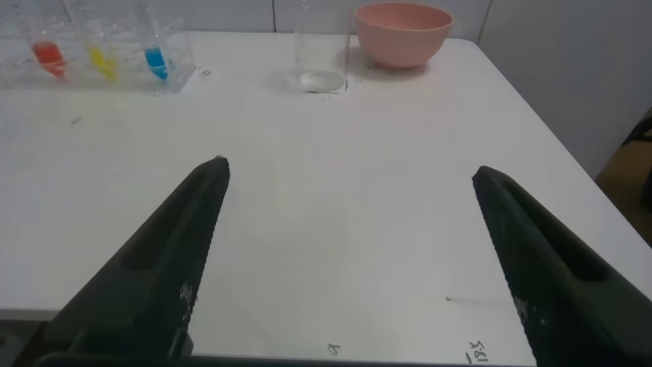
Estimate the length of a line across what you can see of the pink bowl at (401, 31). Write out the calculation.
True span: about 12.9 cm
Edges: (358, 35), (447, 35)
Apparent span = 447 - 358 = 89 px
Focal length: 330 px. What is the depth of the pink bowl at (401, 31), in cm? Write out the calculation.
Depth = focal length * true span / apparent span = 330 * 12.9 / 89 = 47.8 cm
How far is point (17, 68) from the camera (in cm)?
51.4
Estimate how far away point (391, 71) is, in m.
0.52
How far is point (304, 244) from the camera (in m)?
0.27
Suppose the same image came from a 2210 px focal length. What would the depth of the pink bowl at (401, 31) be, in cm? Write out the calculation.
Depth = focal length * true span / apparent span = 2210 * 12.9 / 89 = 320.3 cm
